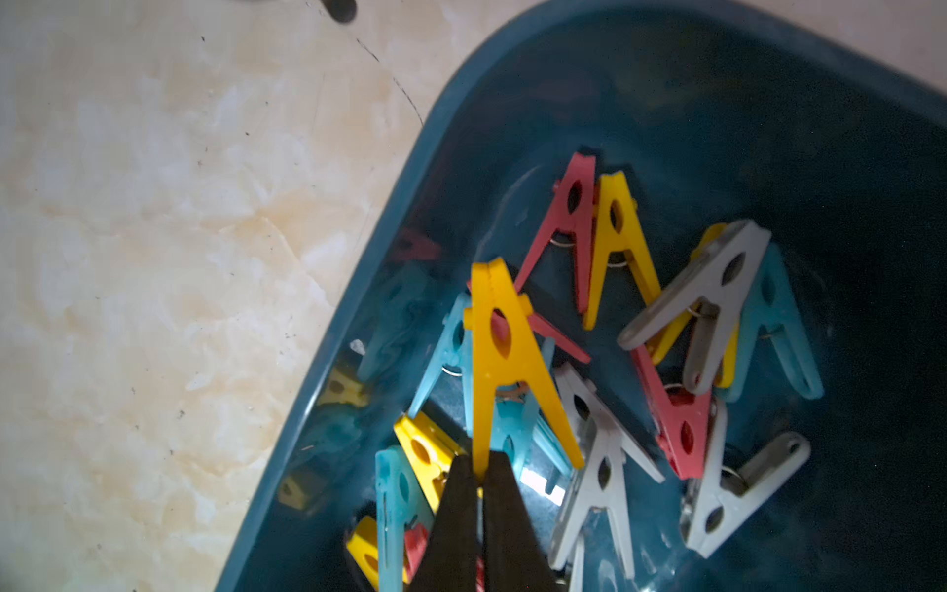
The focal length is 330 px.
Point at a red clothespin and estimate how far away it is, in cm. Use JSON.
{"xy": [678, 410], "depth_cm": 12.7}
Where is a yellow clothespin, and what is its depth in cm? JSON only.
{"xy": [508, 360], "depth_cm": 9.3}
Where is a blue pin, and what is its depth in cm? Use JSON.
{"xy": [771, 311], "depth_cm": 12.3}
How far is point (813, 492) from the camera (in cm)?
11.4
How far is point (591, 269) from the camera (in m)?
0.130
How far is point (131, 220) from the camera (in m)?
0.173
